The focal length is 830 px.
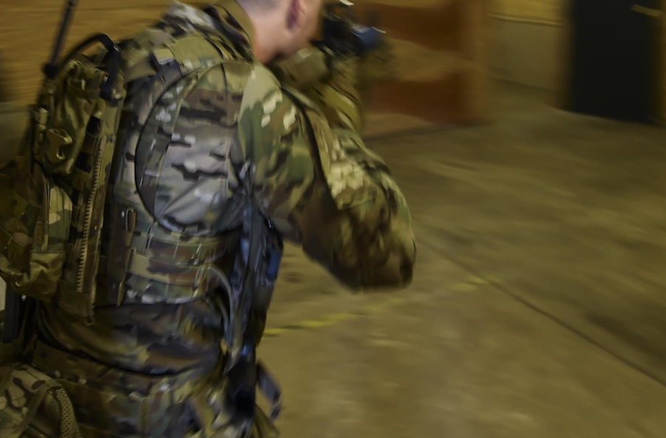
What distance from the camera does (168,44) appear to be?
131cm

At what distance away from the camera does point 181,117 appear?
49.9 inches

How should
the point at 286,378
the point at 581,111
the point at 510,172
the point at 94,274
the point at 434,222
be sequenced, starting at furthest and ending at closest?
the point at 581,111
the point at 510,172
the point at 434,222
the point at 286,378
the point at 94,274

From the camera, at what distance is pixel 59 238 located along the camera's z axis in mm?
1335

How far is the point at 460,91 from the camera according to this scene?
682cm

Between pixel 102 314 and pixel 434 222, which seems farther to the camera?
pixel 434 222

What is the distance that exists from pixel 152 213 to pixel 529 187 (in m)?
4.39

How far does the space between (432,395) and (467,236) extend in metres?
1.70

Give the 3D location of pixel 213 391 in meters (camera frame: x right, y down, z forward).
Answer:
(-0.20, 0.28, 1.44)

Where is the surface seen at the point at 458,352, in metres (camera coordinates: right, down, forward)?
(0.50, 0.52, 3.35)

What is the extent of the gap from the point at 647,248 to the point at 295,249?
6.28 feet

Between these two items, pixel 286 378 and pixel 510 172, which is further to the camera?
pixel 510 172

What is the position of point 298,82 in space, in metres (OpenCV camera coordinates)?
(-0.06, -0.25, 1.51)

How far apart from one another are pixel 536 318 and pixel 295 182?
8.36 ft

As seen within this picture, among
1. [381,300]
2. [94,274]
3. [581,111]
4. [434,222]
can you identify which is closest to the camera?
[94,274]

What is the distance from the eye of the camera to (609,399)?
2951mm

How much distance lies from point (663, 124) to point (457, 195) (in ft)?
8.43

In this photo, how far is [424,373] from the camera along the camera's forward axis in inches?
127

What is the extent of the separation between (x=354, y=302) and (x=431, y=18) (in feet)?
10.8

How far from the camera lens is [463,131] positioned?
269 inches

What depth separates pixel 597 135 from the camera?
6.64 m

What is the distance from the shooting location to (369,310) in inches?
150
